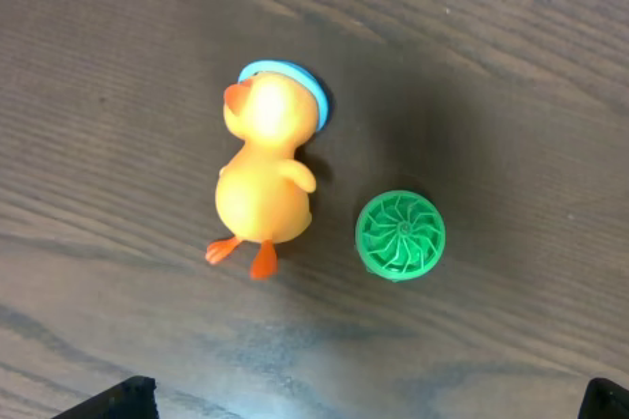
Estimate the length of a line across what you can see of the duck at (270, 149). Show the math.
True span ~ 11.9 cm
Edges: (256, 277), (280, 61)
Span in the image = sqrt((280 - 256)**2 + (277 - 61)**2) = 217 px
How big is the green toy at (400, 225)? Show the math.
True span ~ 5.2 cm
Edges: (400, 191), (400, 280)
Span in the image = 280 - 191 = 89 px
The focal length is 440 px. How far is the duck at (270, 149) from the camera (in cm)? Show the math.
Distance from the camera = focal length * true span / span in the image = 440 * 11.9 / 217 = 24.1 cm
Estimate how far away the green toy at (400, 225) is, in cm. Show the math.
Distance from the camera = focal length * true span / span in the image = 440 * 5.2 / 89 = 25.7 cm
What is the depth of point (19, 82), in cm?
27.3
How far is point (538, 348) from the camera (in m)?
0.27
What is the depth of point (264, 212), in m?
0.23
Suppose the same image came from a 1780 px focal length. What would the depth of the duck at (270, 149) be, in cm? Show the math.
Distance from the camera = focal length * true span / span in the image = 1780 * 11.9 / 217 = 97.6 cm
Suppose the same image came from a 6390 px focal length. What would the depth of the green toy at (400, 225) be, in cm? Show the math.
Distance from the camera = focal length * true span / span in the image = 6390 * 5.2 / 89 = 373.3 cm
